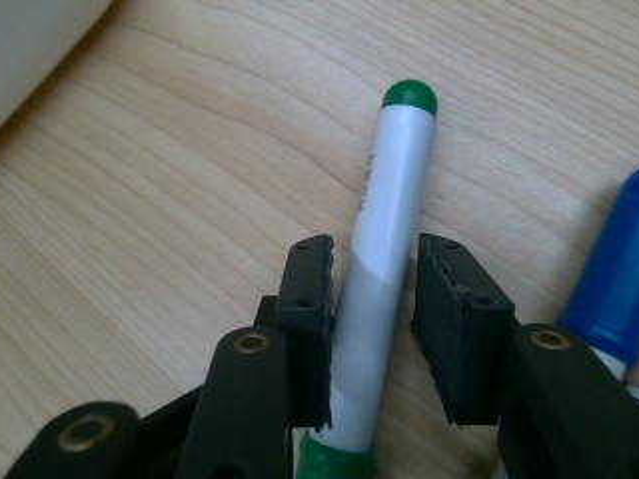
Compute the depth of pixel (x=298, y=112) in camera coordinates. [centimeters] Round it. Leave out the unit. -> 12
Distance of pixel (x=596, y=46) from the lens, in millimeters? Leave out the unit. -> 115
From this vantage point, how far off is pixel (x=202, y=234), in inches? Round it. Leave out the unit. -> 5
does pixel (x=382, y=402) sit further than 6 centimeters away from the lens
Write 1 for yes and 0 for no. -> 1
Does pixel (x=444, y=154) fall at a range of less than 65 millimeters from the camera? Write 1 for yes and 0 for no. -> 0
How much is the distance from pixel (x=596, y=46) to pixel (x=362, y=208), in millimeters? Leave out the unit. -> 81
